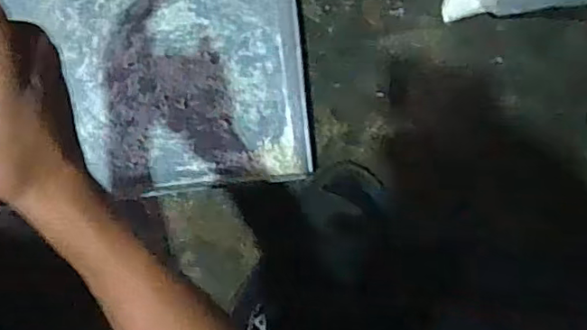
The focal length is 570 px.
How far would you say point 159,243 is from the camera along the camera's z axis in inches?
26.46

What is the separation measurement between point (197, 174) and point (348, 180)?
0.188m

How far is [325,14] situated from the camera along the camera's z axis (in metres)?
0.751

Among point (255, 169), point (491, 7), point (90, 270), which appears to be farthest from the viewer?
point (491, 7)

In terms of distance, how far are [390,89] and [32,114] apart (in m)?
0.584

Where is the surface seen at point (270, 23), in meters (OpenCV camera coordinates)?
(-0.032, -0.178, 0.722)

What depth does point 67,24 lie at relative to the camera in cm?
64.1

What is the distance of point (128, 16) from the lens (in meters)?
0.669

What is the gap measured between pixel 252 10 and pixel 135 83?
175mm

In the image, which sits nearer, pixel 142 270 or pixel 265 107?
pixel 142 270

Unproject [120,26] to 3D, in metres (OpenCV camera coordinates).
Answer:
(-0.211, -0.169, 0.665)

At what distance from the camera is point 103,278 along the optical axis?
0.295 metres

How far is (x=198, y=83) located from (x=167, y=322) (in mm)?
437

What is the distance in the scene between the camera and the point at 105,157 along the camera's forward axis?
2.157ft

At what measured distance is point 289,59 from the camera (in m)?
0.722

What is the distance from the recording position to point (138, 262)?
0.295 metres

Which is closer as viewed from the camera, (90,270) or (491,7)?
(90,270)

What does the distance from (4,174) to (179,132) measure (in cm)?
42.2

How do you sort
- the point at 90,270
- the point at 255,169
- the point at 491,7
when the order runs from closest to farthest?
the point at 90,270 < the point at 255,169 < the point at 491,7

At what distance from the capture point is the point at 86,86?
651 millimetres

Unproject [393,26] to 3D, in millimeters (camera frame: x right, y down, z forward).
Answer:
(122, -180, 778)

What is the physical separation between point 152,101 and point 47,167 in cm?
41.7

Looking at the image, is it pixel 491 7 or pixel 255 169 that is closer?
pixel 255 169
